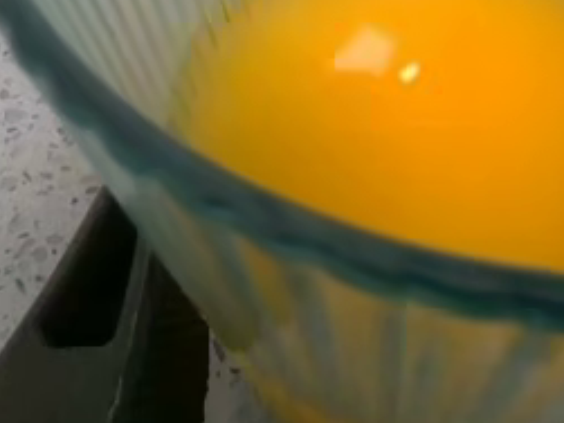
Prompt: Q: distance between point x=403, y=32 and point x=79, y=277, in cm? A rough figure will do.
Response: 6

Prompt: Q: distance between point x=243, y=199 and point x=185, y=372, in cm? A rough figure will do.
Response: 5

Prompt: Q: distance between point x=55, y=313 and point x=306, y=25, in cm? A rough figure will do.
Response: 6

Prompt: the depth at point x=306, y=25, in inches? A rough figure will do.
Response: 5

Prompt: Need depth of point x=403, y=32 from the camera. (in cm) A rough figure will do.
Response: 12

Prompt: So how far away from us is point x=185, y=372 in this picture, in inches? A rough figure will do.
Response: 4

